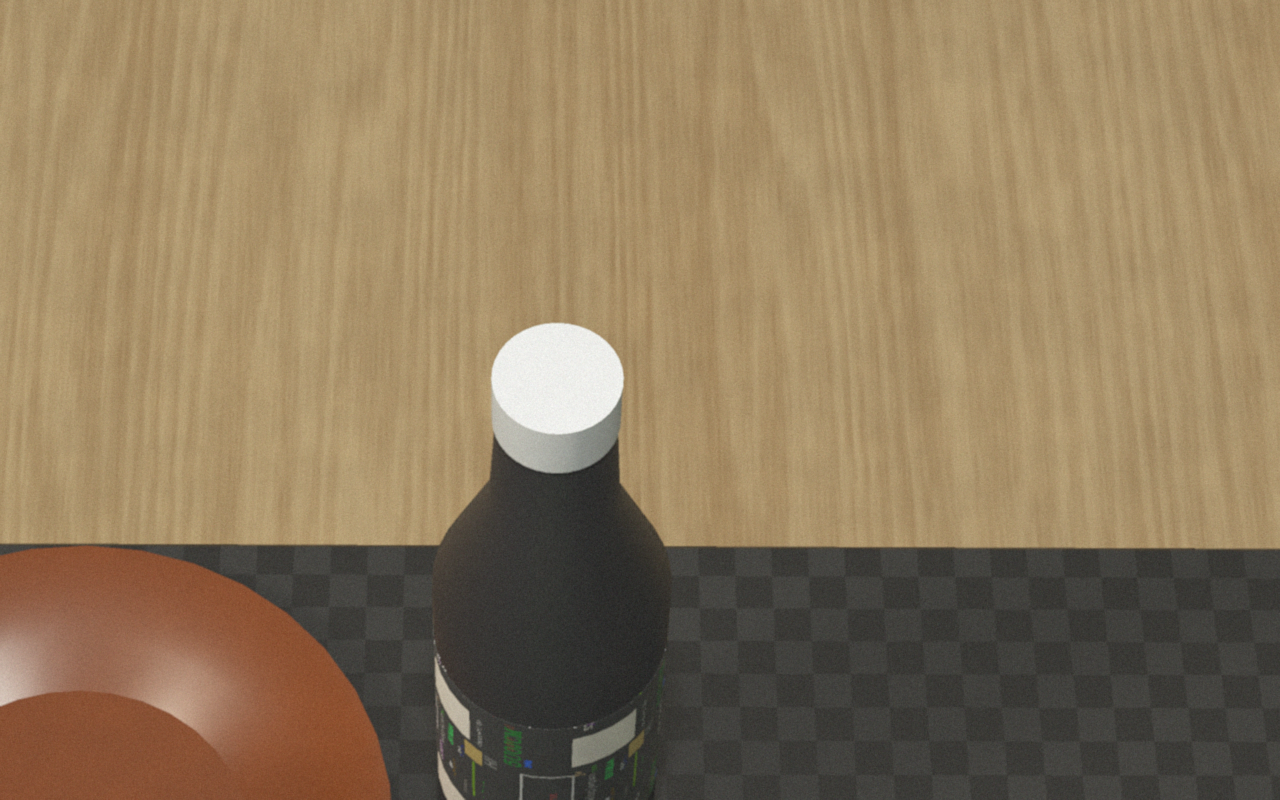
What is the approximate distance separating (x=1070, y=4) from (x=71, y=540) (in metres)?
0.74

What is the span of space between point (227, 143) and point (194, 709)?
1.25m

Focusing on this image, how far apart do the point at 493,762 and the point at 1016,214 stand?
134.7cm

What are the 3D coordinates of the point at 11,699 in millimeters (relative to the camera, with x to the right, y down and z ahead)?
(-179, 86, 1010)

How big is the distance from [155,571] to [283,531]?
3.462 feet

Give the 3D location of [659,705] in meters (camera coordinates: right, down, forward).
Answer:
(0.005, 0.080, 0.921)

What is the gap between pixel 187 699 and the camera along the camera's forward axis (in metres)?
1.01

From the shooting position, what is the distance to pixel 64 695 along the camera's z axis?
101.1cm

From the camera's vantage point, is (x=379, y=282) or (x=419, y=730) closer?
(x=419, y=730)

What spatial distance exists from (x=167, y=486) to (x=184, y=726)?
1088 millimetres

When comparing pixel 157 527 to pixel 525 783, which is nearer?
pixel 525 783

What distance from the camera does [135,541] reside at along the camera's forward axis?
2.06m

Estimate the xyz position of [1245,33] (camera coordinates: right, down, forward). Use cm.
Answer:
(39.3, -23.8, 229.6)

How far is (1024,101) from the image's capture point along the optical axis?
2260mm

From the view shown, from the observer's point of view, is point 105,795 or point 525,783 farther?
point 105,795

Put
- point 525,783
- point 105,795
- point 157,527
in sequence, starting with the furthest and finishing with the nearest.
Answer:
point 157,527 → point 105,795 → point 525,783

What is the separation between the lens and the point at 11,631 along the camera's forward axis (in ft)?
3.32

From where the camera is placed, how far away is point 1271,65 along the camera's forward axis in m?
2.28

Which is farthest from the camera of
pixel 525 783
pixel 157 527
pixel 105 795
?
pixel 157 527

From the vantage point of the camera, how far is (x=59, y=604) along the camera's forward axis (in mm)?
1016

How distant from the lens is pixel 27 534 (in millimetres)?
2064

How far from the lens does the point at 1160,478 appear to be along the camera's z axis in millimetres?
2111

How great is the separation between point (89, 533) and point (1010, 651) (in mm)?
1118
